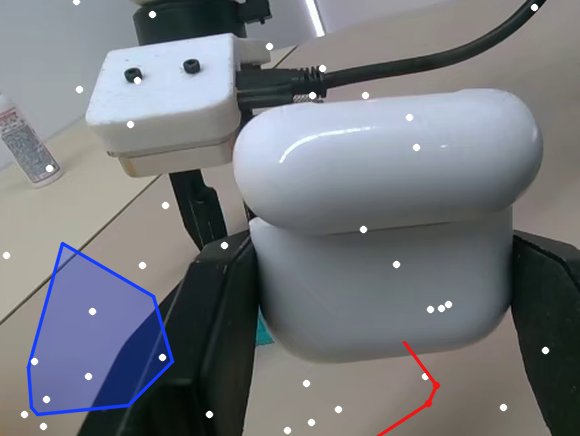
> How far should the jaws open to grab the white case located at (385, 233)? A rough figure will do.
5 centimetres
